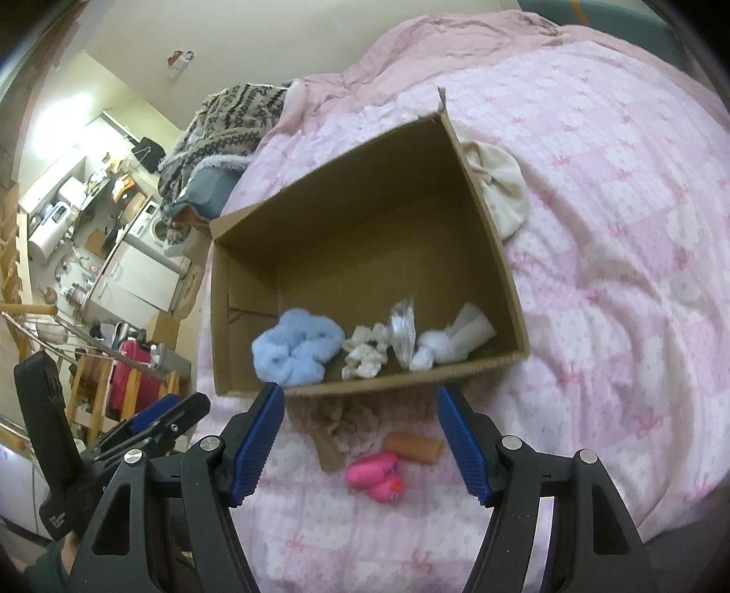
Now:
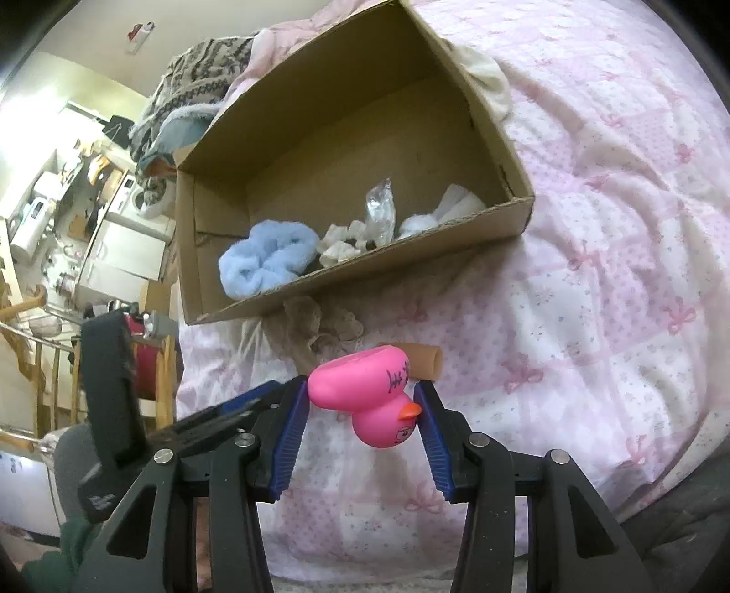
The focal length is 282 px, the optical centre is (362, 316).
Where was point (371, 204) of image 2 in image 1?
[394, 319]
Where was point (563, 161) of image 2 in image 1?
[567, 274]
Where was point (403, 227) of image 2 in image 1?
[420, 340]
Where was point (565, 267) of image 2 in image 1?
[553, 385]
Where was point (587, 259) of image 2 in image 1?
[572, 378]
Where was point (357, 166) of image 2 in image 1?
[383, 270]
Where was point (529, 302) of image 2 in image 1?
[518, 415]
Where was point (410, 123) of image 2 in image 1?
[435, 234]
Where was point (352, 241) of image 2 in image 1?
[374, 343]
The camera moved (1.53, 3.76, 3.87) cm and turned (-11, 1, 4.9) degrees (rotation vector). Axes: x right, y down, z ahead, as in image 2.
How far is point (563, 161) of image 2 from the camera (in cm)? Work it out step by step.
Same point in image 1: (567, 274)
Lens distortion: too large to triangulate
Depth by eye ~ 17.0 cm
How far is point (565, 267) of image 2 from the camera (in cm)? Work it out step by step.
Same point in image 1: (553, 385)
Lens distortion: too large to triangulate
Depth by eye ~ 14.4 cm
